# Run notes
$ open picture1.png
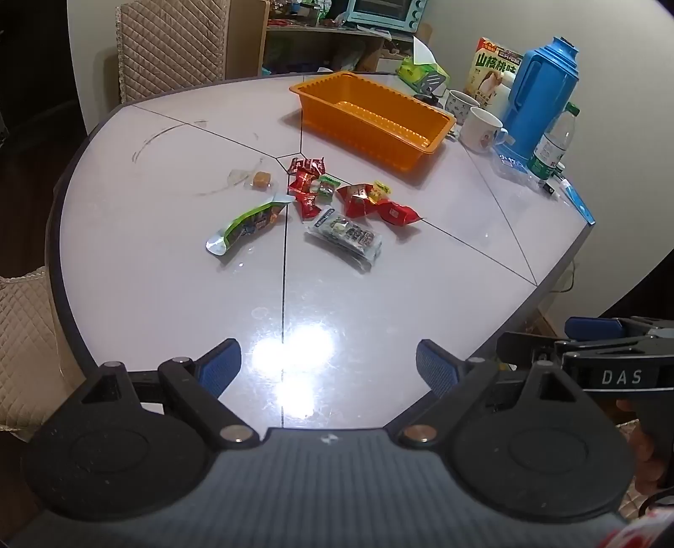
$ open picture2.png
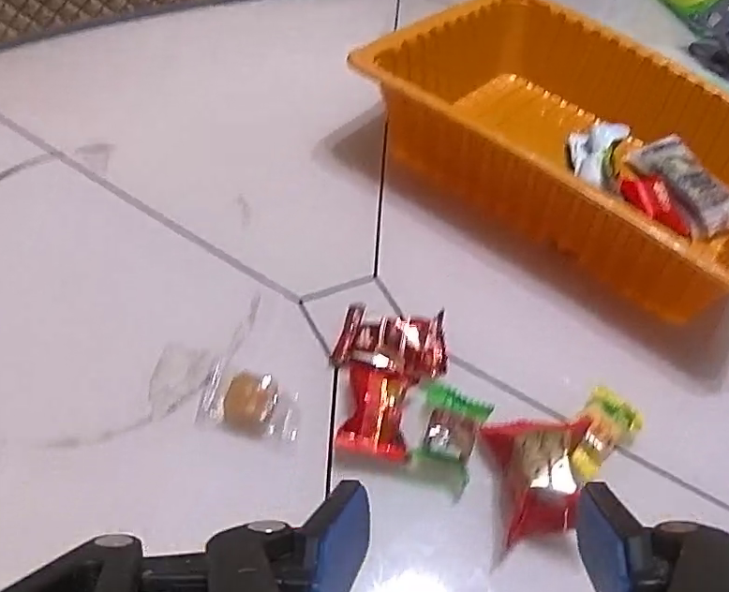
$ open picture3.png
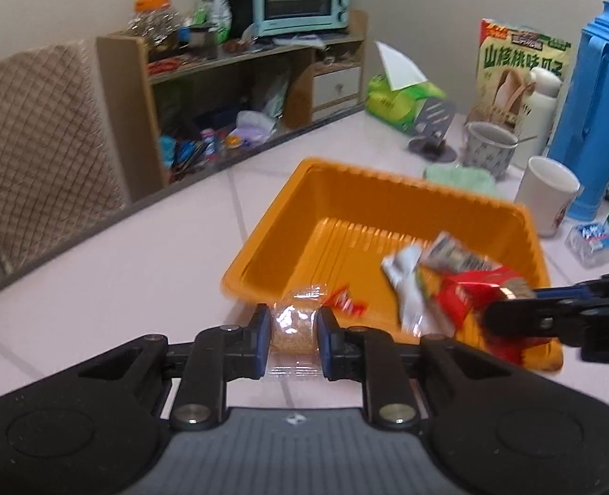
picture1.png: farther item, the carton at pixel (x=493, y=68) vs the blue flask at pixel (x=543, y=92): The carton.
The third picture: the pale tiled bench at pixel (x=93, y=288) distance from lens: 32.8 centimetres.
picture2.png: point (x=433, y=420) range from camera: 30.6 centimetres.
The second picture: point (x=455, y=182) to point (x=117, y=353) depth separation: 10.0 centimetres.
